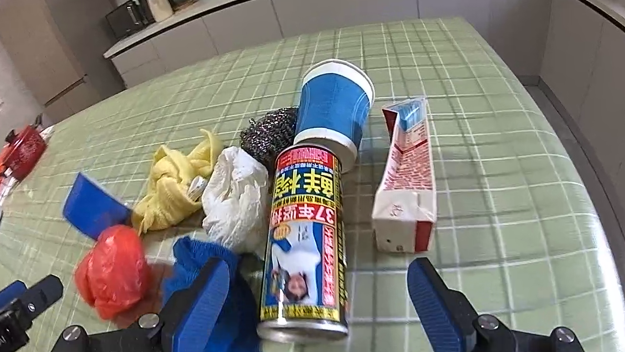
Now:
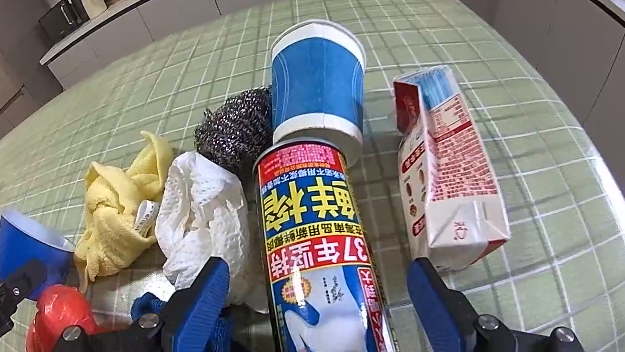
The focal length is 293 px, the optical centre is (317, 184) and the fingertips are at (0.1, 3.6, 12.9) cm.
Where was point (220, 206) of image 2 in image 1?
[249, 183]
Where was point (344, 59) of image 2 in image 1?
[350, 90]
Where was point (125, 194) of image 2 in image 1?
[184, 171]
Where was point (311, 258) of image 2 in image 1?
[294, 214]
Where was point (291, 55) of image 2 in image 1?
[313, 85]
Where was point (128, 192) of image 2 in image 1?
[186, 170]
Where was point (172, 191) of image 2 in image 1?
[218, 171]
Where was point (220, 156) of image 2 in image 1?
[256, 152]
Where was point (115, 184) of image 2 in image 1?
[177, 162]
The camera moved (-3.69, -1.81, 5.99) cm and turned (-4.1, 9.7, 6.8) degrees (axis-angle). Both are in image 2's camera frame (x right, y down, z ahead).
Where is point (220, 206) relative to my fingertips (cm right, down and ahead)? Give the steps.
Same point in image 1: (249, 183)
Lens distortion: small
Corrected for the turn = (249, 183) rotated by (4.1, -9.7, -6.8) degrees = (193, 173)
Parallax in y = 173 − 206 = -33 px
Pixels from centre = 173 − 184 = -11 px
Depth = (focal length × move down − pixels from centre × move ahead) / parallax = (293 × (-1.81) − (-11) × 5.99) / (-33) = (-530.33 − (-65.89)) / (-33) = -464.44 / (-33) = 14.1 cm
Right of the camera ≈ -4.9 cm
Down from the camera ≈ 1.1 cm
From the fingertips = (right, down, depth) − fingertips = (-4.9, 1.1, 14.1) − (0.1, 3.6, 12.9) = (-5.0, -2.5, 1.2) cm
If I closed now, would that point be between the fingertips? no
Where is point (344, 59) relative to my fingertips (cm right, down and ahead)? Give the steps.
Same point in image 1: (350, 90)
Lens distortion: small
Corrected for the turn = (350, 90) rotated by (4.1, -9.7, -6.8) degrees = (288, 66)
Parallax in x = 288 − 344 = -56 px
Pixels from centre = 288 − 317 = -29 px
Depth = (focal length × move right − pixels from centre × move ahead) / parallax = (293 × (-3.69) − (-29) × 5.99) / (-56) = (-1081.17 − (-173.71)) / (-56) = -907.46 / (-56) = 16.2 cm
Right of the camera ≈ 1.6 cm
Down from the camera ≈ -7.4 cm
From the fingertips = (right, down, depth) − fingertips = (1.6, -7.4, 16.2) − (0.1, 3.6, 12.9) = (1.5, -11.0, 3.3) cm
If I closed now, would that point be between the fingertips? no
